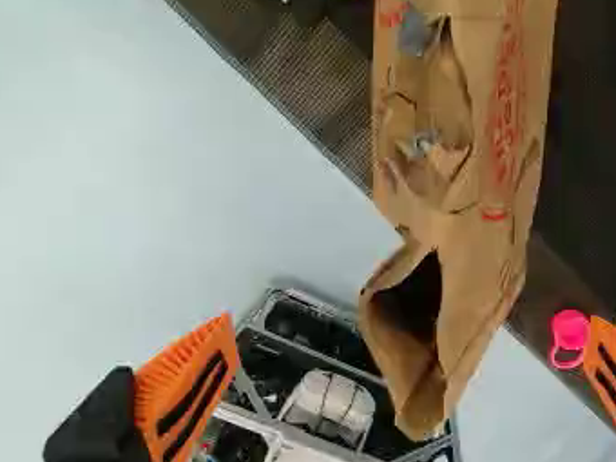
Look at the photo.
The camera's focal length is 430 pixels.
sensor-to-spot at pixel column 67, row 35 distance (metres):
1.28
sensor-to-spot at pixel column 185, row 192 distance (metres):
1.33
measured distance the spot at pixel column 113, row 419 to the spot at pixel column 153, row 337 (metres):
1.45
the spot at pixel column 250, row 301 z-depth (metres):
1.38
